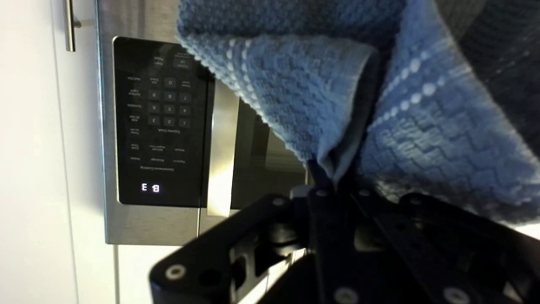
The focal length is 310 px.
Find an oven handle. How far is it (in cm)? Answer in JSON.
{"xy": [225, 98], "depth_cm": 45.4}
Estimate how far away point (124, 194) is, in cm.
50.1
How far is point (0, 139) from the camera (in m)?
0.505
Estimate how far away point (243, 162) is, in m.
0.496
